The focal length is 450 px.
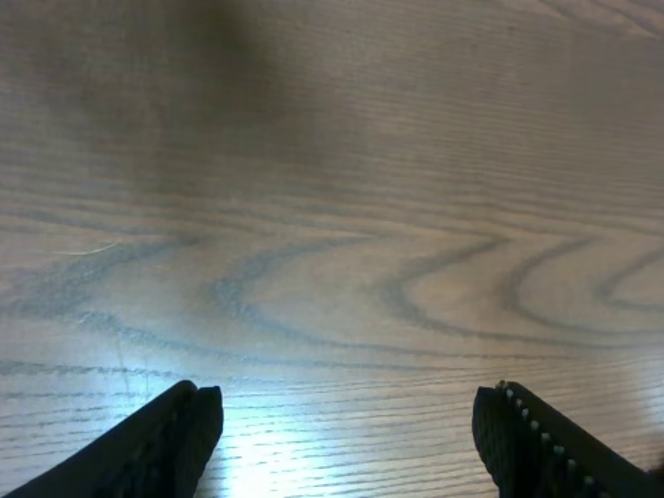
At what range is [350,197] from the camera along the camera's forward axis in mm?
304

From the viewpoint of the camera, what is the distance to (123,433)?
0.234 feet

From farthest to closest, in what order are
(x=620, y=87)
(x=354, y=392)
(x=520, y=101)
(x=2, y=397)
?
(x=620, y=87) > (x=520, y=101) > (x=354, y=392) > (x=2, y=397)

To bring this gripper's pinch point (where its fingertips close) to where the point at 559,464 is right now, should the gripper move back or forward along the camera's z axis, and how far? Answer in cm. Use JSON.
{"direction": "back", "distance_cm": 3.0}

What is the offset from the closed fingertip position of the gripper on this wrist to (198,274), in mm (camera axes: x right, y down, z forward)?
(-84, -18, 181)

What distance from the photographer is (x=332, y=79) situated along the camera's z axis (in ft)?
0.989

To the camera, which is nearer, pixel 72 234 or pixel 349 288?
pixel 72 234

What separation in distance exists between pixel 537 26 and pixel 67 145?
1.138 feet

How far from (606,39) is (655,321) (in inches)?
9.73

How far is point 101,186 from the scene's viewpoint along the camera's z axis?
0.859 feet

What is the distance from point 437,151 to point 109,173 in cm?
21.5

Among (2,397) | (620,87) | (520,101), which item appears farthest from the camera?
(620,87)

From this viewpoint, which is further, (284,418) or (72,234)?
(284,418)

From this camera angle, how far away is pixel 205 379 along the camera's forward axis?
27.6 centimetres

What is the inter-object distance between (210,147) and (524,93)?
0.242 metres

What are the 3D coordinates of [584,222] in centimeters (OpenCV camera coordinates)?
(20.7, -2.2, 36.0)

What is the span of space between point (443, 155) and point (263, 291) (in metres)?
0.160

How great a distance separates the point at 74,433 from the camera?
0.256m

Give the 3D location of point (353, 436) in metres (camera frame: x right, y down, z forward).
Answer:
(0.015, 0.127, 0.302)

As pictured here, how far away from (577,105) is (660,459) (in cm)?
31.6

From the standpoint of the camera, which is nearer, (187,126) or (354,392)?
(187,126)

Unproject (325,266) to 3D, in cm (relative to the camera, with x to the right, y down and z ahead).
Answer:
(-0.4, 1.1, 29.8)

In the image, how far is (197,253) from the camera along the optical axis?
0.276 meters

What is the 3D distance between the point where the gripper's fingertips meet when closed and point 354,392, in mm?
217

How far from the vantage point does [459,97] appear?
0.329 meters

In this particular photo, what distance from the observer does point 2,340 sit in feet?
0.813

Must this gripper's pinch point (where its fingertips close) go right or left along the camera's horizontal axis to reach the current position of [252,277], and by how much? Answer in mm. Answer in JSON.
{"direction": "left", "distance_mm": 52}
